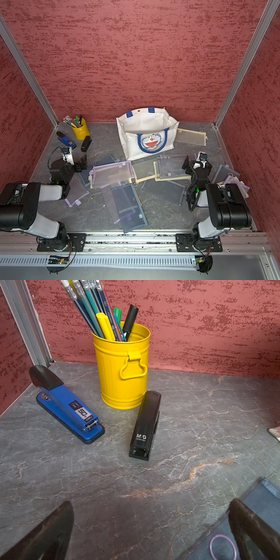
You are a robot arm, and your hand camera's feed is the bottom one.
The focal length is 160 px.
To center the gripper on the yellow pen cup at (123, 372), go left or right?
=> Left
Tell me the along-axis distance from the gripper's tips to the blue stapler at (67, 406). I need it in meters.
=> 0.147 m
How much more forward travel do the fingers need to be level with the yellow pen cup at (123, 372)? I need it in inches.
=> 7.3 in
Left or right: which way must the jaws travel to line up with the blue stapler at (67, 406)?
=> Left
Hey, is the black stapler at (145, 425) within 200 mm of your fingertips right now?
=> Yes
